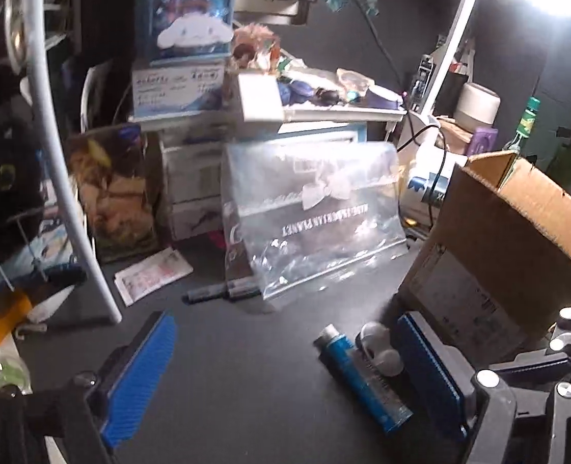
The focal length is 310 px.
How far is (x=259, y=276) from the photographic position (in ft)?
1.013

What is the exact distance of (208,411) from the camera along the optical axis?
0.228m

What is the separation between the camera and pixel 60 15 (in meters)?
0.223

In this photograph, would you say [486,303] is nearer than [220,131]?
Yes

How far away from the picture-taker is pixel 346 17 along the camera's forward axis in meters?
0.442

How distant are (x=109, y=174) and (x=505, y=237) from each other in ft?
1.194

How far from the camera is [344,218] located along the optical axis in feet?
1.207

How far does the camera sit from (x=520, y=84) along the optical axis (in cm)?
47.2

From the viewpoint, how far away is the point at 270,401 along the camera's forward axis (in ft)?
0.799

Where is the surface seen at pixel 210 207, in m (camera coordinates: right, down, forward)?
(-0.089, -0.029, 0.364)

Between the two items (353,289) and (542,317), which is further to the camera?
(353,289)

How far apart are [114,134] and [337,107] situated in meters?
0.251

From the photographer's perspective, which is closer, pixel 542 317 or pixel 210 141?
pixel 542 317

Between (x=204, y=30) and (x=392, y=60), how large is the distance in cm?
44.1

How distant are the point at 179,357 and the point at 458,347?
0.281 metres

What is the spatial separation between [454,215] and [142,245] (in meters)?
0.338

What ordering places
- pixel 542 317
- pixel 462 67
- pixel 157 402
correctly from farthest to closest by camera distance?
pixel 462 67
pixel 157 402
pixel 542 317

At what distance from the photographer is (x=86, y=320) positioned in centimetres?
26.8

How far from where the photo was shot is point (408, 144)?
484mm

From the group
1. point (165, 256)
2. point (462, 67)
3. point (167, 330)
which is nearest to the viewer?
point (167, 330)

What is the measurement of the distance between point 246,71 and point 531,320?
37.8 cm

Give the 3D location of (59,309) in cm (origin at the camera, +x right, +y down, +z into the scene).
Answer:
(-24.6, 8.5, 26.9)

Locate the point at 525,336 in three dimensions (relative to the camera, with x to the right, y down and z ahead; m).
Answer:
(0.210, 0.093, 0.203)
